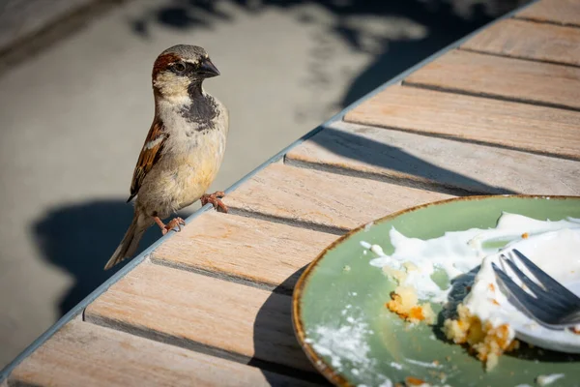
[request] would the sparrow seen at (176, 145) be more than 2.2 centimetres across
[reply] yep
